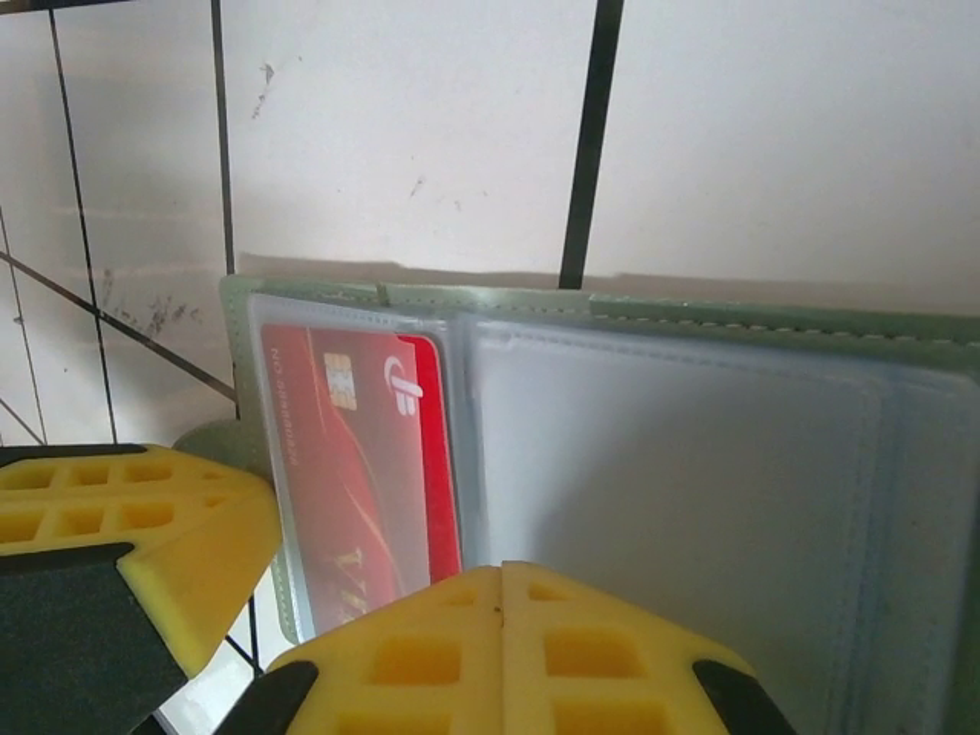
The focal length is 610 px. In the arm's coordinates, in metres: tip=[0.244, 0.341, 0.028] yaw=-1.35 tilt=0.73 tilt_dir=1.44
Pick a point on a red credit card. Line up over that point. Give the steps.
Red credit card: at (359, 405)
Spot straight below the gripper: (546, 566)
Error right in the image ≈ -0.045 m
Error up in the image ≈ 0.021 m
Image right, in the arm's axes = (cos(yaw), sin(yaw)) = (cos(-1.35), sin(-1.35)) = (0.219, -0.976)
Image up, in the arm's axes = (-sin(yaw), cos(yaw)) = (0.976, 0.219)
Move = error right × image right + error up × image up = -0.045 × (0.219, -0.976) + 0.021 × (0.976, 0.219) = (0.011, 0.049) m
Target = tip + move = (0.244, 0.341) + (0.011, 0.049) = (0.255, 0.390) m
Length of the move = √(0.011² + 0.049²) = 0.050 m
Already lined up (within 0.02 m)? 0.050 ≥ 0.02, so no
